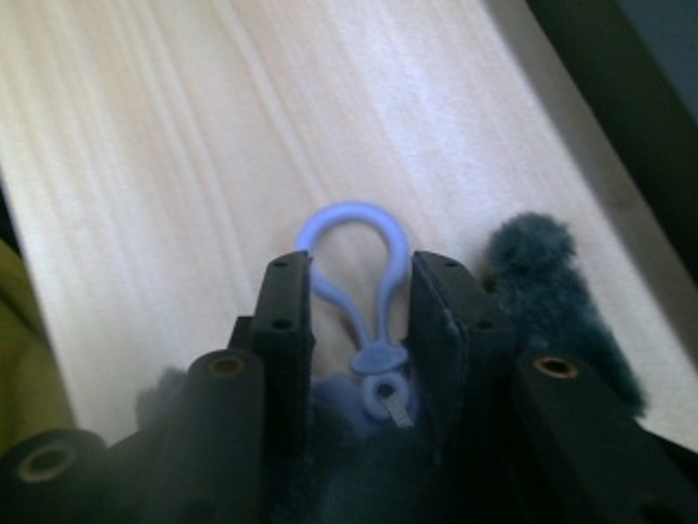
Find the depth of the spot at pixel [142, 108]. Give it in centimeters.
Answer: ~13.3 cm.
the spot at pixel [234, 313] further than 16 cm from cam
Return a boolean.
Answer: False
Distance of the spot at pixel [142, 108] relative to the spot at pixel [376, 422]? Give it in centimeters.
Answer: ~10.8 cm.
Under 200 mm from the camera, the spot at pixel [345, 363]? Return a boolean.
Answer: True
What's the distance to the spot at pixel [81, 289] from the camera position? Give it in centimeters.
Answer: ~12.9 cm.
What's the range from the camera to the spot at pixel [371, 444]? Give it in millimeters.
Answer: ~92 mm.
